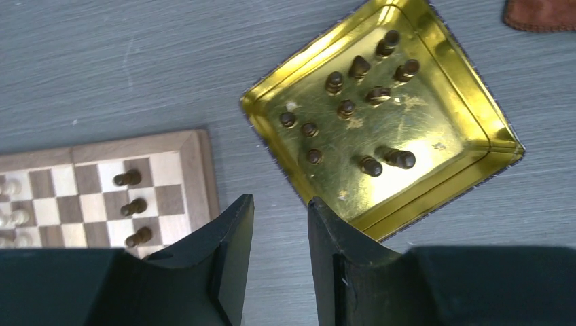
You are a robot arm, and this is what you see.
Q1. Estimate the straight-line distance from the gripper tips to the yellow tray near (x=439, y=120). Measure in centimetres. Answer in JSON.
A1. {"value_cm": 20.4}

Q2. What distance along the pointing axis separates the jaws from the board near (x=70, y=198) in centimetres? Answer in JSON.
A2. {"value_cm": 9.3}

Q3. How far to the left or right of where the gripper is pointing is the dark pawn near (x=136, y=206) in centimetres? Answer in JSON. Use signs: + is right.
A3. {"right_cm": -14.2}

